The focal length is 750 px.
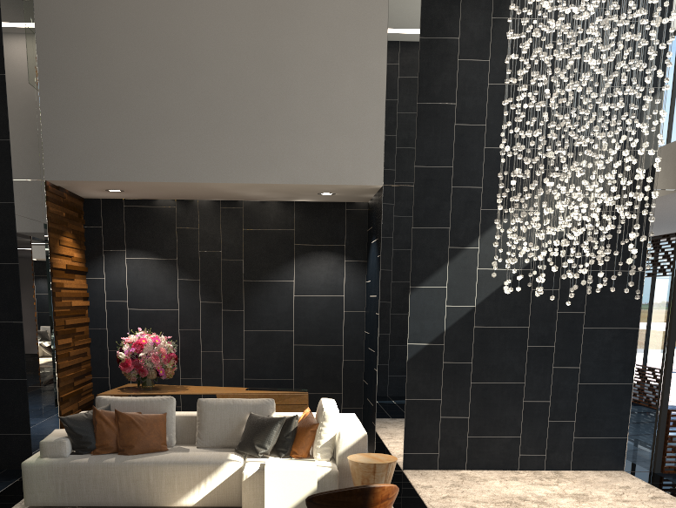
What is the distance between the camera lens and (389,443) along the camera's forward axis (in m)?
7.54

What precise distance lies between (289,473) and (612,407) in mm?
3908

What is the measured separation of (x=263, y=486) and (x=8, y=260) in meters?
3.57

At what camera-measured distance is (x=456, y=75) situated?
7765mm

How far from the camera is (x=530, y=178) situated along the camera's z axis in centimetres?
777

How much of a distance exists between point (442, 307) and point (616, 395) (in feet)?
6.66

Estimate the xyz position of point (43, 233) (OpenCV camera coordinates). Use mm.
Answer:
(-2829, -192, 7422)

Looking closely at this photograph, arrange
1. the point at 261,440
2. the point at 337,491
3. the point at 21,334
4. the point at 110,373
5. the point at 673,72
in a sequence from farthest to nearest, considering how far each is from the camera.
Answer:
1. the point at 110,373
2. the point at 673,72
3. the point at 21,334
4. the point at 261,440
5. the point at 337,491

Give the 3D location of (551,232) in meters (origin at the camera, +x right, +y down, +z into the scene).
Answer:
(1.78, -0.16, 6.63)

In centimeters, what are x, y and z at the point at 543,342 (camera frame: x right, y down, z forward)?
(207, 88, 769)

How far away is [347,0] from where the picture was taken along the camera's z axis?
7.73 meters

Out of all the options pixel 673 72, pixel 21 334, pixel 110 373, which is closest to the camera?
pixel 21 334

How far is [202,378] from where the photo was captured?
28.6ft

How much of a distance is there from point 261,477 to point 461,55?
4405mm

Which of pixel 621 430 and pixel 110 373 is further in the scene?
pixel 110 373

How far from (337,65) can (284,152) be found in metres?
0.90

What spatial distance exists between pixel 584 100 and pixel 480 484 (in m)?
3.36

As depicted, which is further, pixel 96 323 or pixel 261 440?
pixel 96 323

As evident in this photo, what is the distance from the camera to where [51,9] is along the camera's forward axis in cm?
754

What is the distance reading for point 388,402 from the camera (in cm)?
756

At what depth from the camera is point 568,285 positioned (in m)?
7.74

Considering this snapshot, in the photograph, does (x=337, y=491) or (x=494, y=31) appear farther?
(x=494, y=31)

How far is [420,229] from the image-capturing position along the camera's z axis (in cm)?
767
